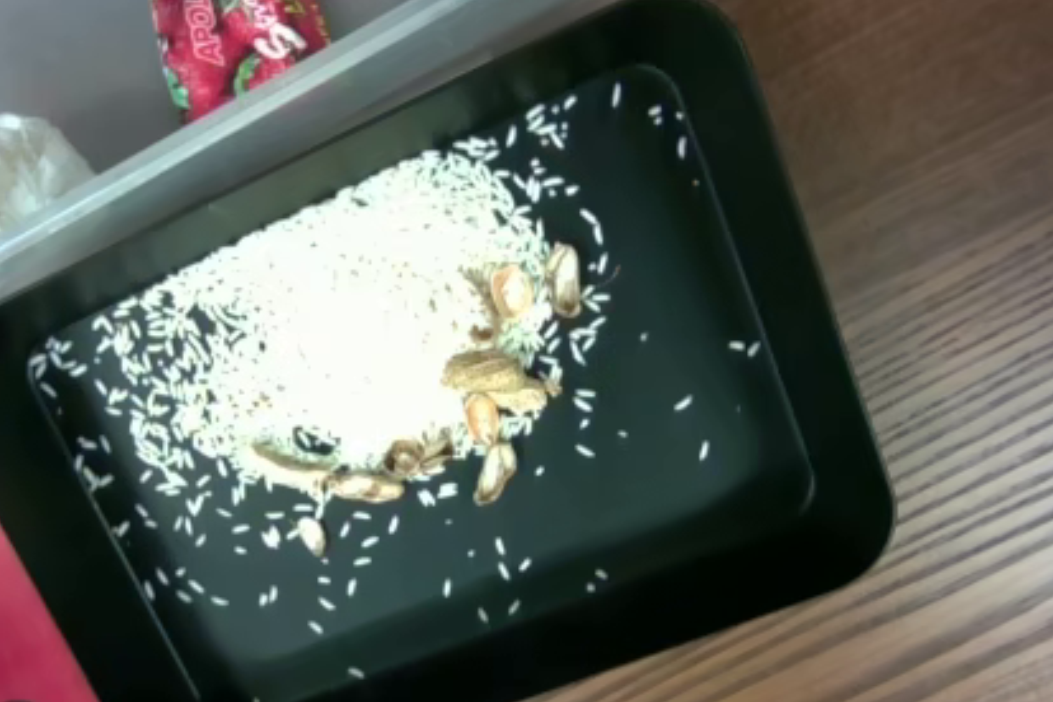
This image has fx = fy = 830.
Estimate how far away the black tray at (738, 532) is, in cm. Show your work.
Actual size ≈ 27.2 cm
Edges: (50, 604), (809, 259)
Apparent size = √((809 - 50)² + (604 - 259)²) = 834 px
Distance = focal length × actual size / apparent size = 830 × 27.2 / 834 = 27.1 cm
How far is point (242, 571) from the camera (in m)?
0.311
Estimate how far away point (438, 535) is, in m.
0.302
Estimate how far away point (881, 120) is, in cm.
26.3
